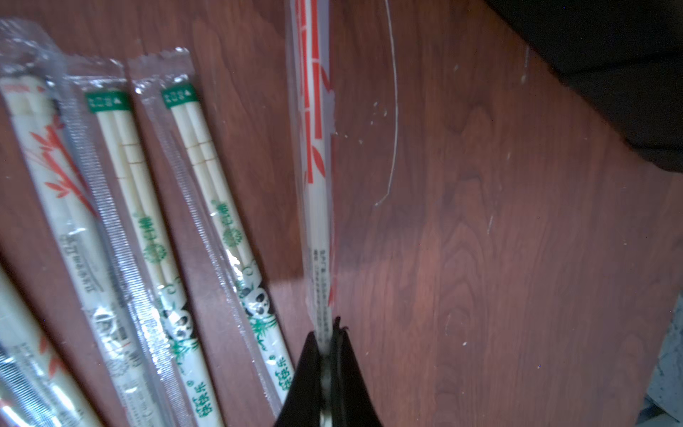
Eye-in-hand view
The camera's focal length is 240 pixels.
Q1. Say the depth of the surface at (x=349, y=119). Measure in inches.
A1. 4.1 inches

Q2. How far from the surface at (x=487, y=84) is the surface at (x=574, y=58) in inches?
A2. 1.3 inches

Q3. Which is more close to camera, the surface at (x=487, y=84) or the surface at (x=593, y=154)?
A3. The surface at (x=487, y=84)

Q4. How far from the camera would you say the surface at (x=165, y=135) is in inches?
A4. 3.6 inches

Q5. camera to the surface at (x=574, y=58) distance pls
Measure in inches.
A5. 4.1 inches

